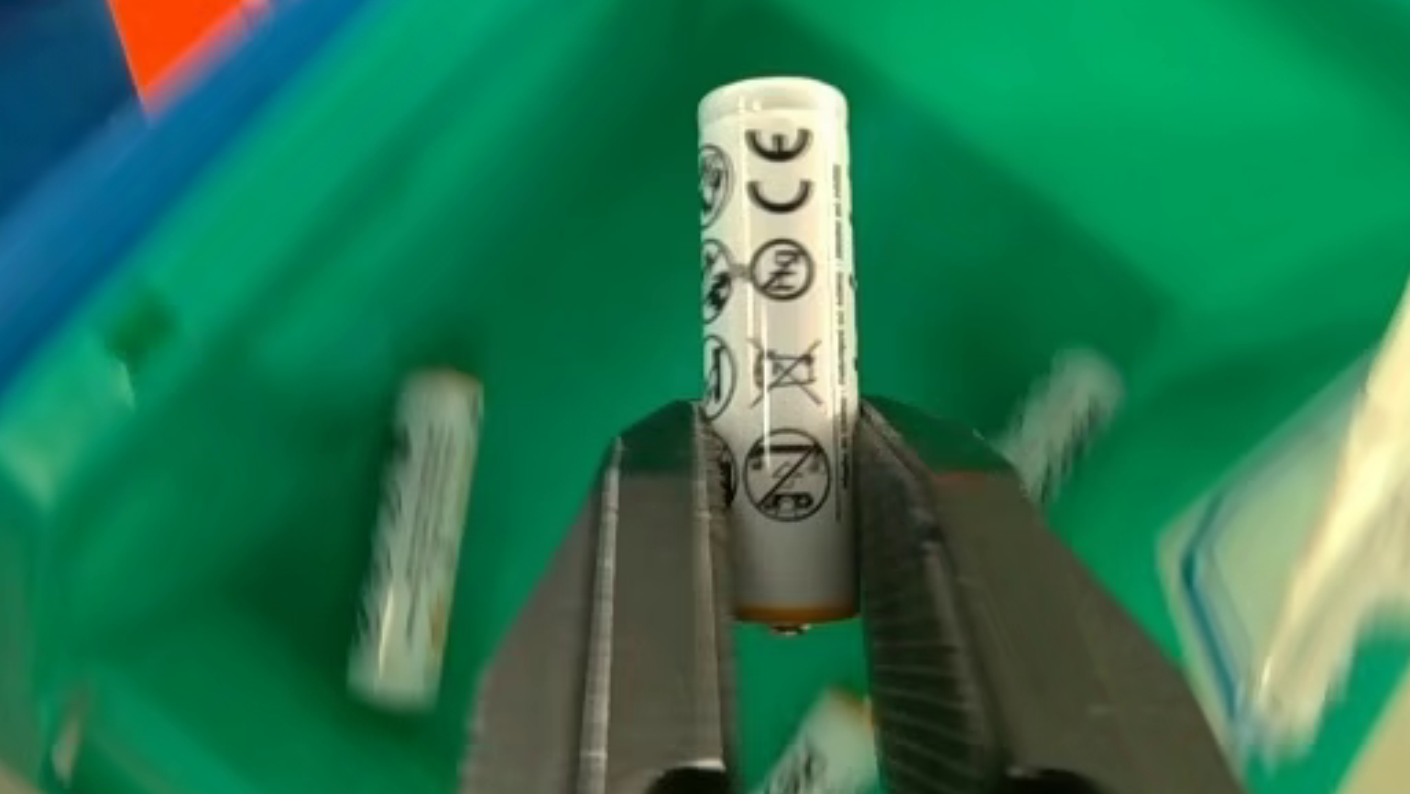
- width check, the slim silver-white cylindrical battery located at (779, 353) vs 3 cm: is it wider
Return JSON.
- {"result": false}
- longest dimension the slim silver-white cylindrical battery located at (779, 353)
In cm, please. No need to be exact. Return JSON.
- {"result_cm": 5}
